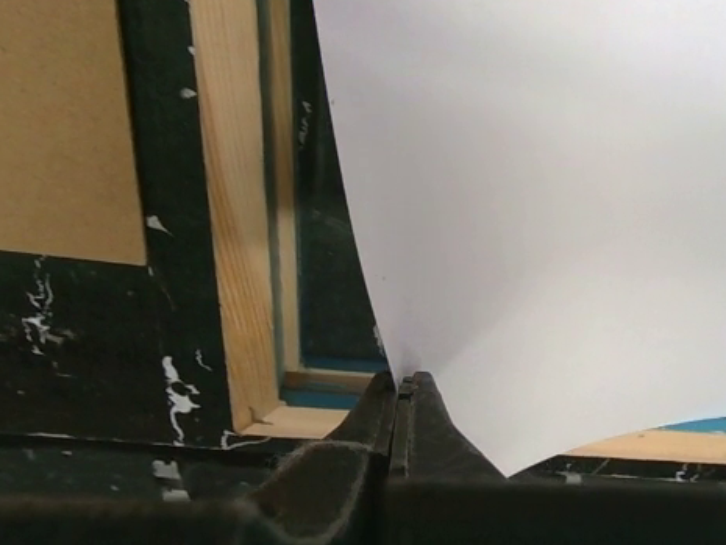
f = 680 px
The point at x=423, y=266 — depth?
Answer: Somewhere near 0.206m.
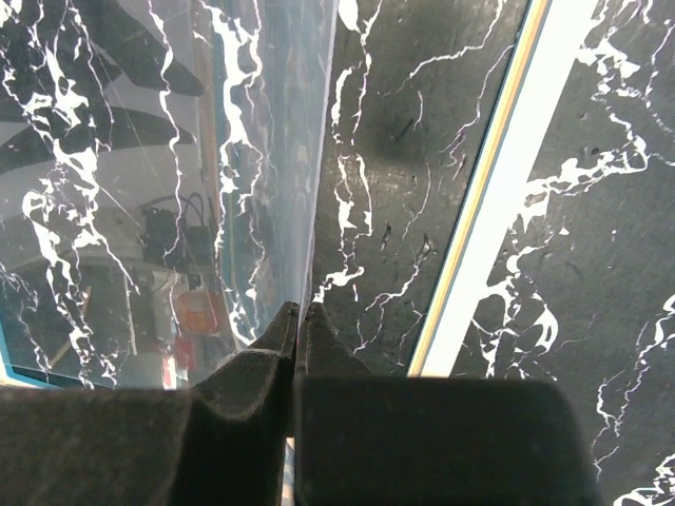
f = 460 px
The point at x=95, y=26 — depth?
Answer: Somewhere near 0.223m.
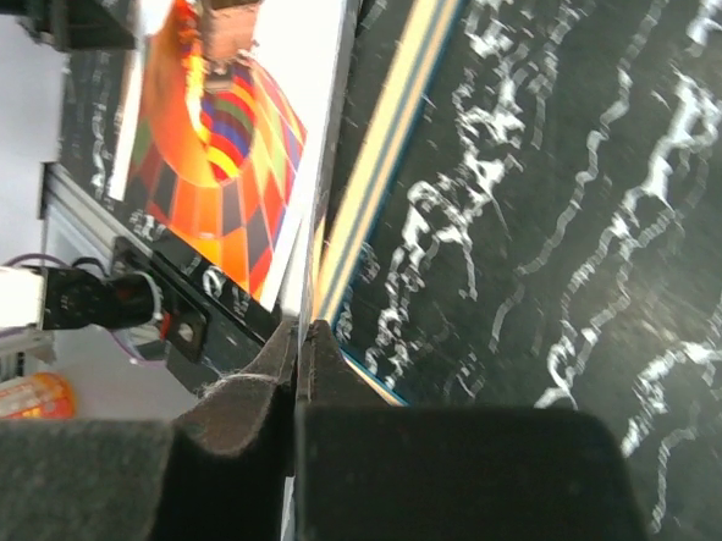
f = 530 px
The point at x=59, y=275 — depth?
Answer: Somewhere near 0.507m.
